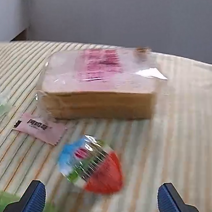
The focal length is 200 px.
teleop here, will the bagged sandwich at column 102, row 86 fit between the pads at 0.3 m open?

Yes.

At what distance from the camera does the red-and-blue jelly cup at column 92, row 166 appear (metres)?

0.136 m.

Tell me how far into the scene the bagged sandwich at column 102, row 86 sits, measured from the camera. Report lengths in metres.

0.164 m.

